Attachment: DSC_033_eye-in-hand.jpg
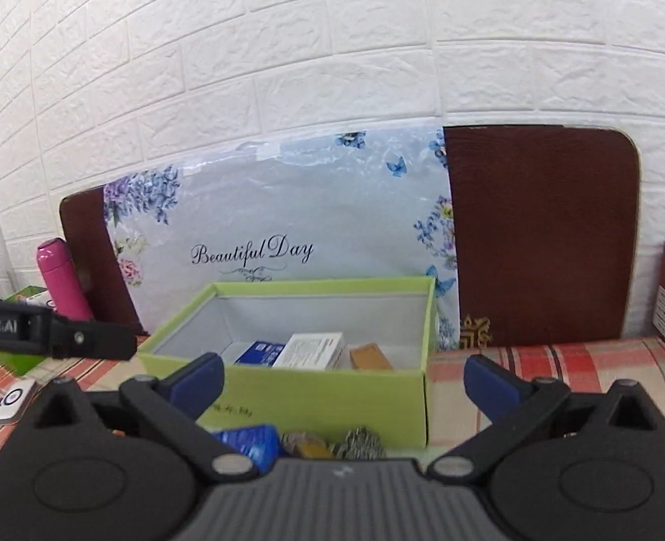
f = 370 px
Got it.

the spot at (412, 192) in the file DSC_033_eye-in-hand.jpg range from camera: 37 centimeters
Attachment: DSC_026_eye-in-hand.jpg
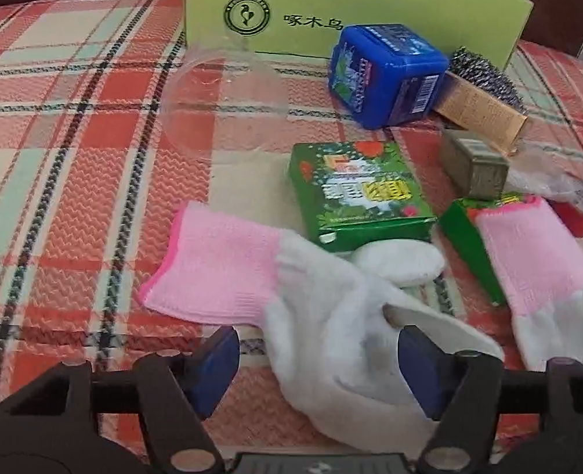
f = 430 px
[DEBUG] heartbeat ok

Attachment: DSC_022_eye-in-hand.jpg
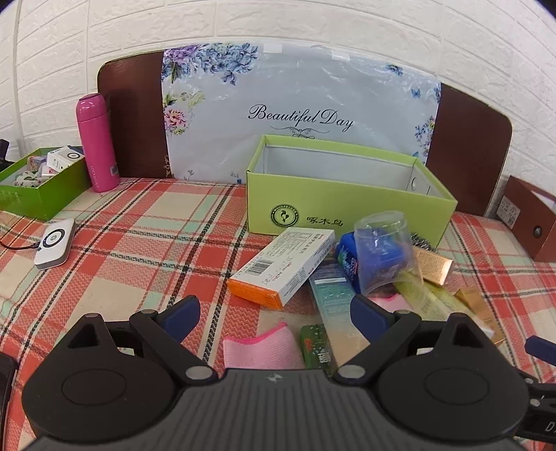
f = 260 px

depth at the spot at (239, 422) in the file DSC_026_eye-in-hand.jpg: 15 centimeters
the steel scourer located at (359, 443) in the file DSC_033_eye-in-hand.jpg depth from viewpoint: 27 centimeters
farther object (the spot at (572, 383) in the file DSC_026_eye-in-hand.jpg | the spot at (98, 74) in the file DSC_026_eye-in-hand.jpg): the spot at (98, 74) in the file DSC_026_eye-in-hand.jpg
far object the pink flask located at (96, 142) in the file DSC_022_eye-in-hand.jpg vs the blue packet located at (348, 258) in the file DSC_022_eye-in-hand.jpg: the pink flask
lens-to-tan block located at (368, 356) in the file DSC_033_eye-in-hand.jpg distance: 39 centimeters
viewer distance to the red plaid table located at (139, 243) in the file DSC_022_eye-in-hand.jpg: 32 centimeters
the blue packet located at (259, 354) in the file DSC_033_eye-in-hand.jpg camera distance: 44 centimeters
